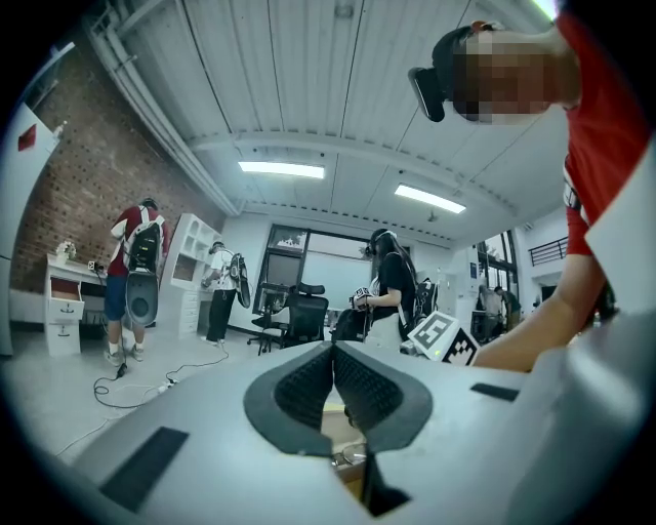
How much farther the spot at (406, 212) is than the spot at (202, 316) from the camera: 0.75 metres.
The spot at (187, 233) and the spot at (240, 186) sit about 1.50 metres from each other.
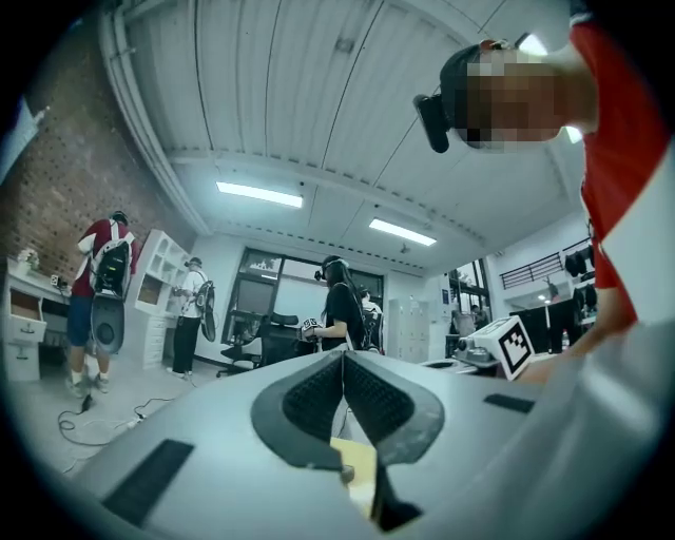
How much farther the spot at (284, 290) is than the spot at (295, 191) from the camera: 1.22 metres.
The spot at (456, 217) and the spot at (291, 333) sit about 3.17 metres from each other.
